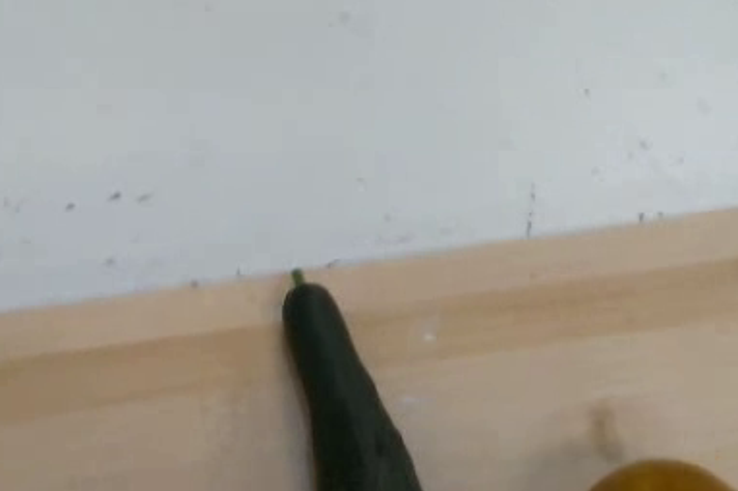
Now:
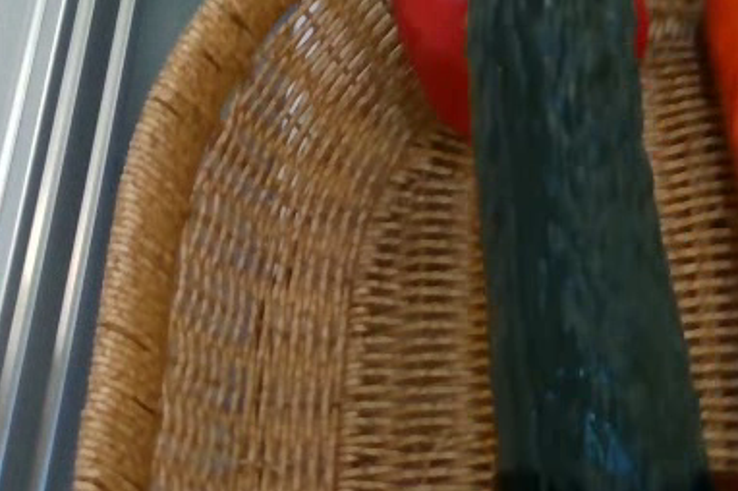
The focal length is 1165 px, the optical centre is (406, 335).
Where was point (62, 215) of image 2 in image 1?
out of view
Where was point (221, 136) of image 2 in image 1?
out of view
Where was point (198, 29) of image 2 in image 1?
out of view
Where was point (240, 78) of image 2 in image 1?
out of view
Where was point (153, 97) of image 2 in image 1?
out of view
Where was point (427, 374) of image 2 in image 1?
out of view
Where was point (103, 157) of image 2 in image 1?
out of view
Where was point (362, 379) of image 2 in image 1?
out of view
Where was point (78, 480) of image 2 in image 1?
out of view
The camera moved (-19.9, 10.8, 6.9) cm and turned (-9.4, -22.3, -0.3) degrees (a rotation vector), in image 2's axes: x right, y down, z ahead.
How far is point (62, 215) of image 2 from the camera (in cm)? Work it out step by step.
Same point in image 1: out of view, so can't triangulate
Estimated depth ≈ 48.6 cm
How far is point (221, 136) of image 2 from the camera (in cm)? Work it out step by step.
Same point in image 1: out of view, so can't triangulate
Estimated depth ≈ 35.3 cm
